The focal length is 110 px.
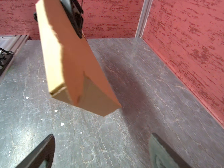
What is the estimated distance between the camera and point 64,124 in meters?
0.314

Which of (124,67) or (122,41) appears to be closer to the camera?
(124,67)

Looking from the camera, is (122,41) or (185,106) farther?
(122,41)

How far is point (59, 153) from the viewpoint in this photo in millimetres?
268

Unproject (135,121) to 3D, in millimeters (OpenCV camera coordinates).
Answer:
(67, 104, 355)

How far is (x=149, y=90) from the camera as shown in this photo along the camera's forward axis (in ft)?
1.477

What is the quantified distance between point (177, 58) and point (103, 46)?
369mm

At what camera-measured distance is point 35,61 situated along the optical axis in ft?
1.567

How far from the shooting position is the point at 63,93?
105mm

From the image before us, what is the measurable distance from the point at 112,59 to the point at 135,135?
1.117 ft

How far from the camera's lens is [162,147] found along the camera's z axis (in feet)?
0.271

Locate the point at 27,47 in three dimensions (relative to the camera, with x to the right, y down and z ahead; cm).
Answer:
(-44.6, -17.9, 53.9)

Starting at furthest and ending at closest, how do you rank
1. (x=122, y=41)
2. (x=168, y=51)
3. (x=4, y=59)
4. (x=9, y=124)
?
(x=122, y=41)
(x=168, y=51)
(x=4, y=59)
(x=9, y=124)

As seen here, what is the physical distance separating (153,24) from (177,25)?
18.5cm

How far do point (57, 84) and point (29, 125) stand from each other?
0.286 metres

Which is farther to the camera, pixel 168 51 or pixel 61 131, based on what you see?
pixel 168 51

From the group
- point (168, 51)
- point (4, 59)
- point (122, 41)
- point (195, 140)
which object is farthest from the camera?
point (122, 41)

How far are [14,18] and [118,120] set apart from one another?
2.451 ft

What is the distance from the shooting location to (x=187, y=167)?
0.225 ft

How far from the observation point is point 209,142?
1.134ft

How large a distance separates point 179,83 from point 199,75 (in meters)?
0.071

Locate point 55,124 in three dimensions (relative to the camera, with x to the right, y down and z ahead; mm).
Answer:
(-161, 108, 310)

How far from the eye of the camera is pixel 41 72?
1.431 ft
